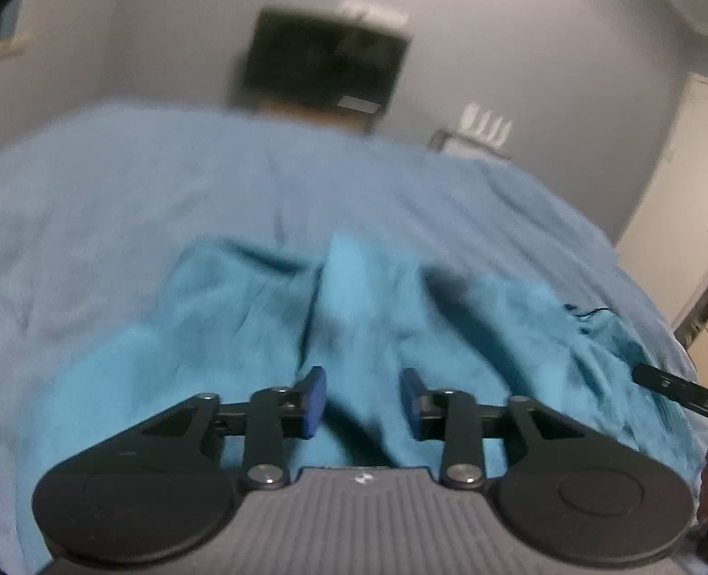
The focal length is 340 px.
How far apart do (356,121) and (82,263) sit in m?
1.960

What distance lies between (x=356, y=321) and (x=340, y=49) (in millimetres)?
1991

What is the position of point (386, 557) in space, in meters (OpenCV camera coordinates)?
(0.005, 0.042, 0.040)

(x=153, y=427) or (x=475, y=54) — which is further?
(x=475, y=54)

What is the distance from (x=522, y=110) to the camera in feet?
6.394

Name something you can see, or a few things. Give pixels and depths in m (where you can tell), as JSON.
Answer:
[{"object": "large turquoise garment", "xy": [365, 318], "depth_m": 0.260}, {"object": "paler blue sheet", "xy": [175, 183]}]

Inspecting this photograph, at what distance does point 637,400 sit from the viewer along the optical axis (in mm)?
301

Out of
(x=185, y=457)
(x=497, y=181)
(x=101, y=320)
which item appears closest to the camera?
(x=185, y=457)

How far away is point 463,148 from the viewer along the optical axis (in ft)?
6.481

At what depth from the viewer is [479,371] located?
27.2cm

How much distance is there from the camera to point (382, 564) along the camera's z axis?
0.039 metres

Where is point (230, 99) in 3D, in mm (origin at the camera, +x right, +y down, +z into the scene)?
(-780, -1194, 1801)

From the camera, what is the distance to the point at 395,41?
5.255 ft

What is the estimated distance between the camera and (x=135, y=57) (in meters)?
1.472

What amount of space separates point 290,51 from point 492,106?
1380 millimetres

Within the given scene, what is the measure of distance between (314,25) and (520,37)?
1371 mm

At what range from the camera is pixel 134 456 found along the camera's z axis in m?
0.056
